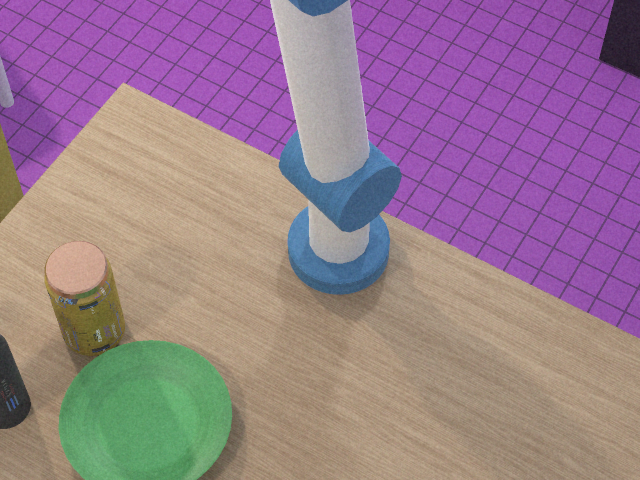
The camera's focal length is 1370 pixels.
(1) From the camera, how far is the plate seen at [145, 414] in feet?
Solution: Measured from the camera, the plate seen at [145, 414] is 5.4 feet away.
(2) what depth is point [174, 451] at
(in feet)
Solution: Point [174, 451] lies at roughly 5.3 feet from the camera.
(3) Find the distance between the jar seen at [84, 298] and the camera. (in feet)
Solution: From the viewpoint of this photo, the jar seen at [84, 298] is 5.2 feet away.
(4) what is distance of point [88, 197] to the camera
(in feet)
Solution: The estimated depth of point [88, 197] from the camera is 6.0 feet.
